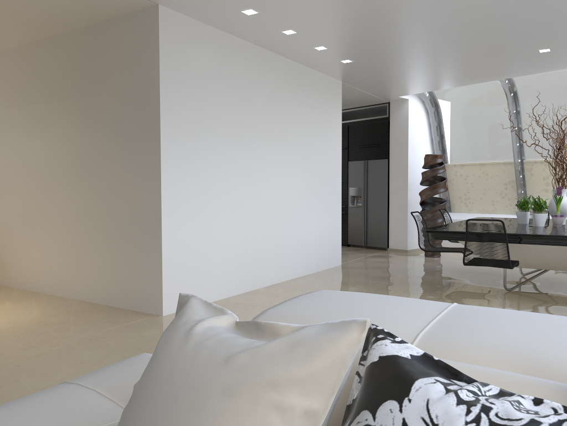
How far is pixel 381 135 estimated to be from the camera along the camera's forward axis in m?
9.70

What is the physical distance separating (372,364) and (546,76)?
345 inches

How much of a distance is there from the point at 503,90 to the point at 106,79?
22.6 feet

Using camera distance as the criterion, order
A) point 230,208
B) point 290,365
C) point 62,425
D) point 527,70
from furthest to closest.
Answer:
point 527,70 → point 230,208 → point 62,425 → point 290,365

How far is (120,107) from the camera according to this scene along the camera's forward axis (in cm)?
486

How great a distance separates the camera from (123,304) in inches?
195

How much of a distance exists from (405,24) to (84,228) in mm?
4004

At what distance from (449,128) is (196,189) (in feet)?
21.3

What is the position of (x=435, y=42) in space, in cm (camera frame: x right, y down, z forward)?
(177, -198, 571)

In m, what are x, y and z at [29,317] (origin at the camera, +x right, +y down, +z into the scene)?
(-2.40, 0.98, 4.64)

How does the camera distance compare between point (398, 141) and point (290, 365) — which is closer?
point (290, 365)

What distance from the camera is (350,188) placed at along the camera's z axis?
10.3 meters

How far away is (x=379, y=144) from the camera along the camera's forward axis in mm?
9756

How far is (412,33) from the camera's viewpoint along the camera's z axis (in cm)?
539

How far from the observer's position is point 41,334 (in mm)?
4072

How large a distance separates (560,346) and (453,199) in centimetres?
954

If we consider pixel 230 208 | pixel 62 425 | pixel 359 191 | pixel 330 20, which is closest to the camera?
pixel 62 425

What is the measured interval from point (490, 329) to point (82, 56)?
202 inches

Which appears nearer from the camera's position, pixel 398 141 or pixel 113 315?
pixel 113 315

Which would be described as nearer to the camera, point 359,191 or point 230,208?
point 230,208

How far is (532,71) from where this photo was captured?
7104mm

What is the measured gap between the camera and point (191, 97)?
4.91 meters

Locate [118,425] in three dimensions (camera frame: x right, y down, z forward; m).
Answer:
(-0.32, 0.41, 0.95)
